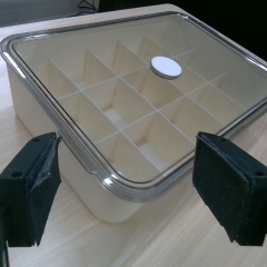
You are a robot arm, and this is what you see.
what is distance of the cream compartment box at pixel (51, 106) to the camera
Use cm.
Its depth is about 18.1 cm.
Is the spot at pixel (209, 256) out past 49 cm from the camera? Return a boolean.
False
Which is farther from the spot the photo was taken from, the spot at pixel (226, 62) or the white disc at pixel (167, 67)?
The spot at pixel (226, 62) lies farther out.
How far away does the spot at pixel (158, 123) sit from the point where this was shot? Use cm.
I'd say 27.3 cm.
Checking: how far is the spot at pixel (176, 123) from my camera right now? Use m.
The camera is 0.326 m from the spot at pixel (176, 123).
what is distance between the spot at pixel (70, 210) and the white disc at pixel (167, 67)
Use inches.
Approximately 7.1 in.
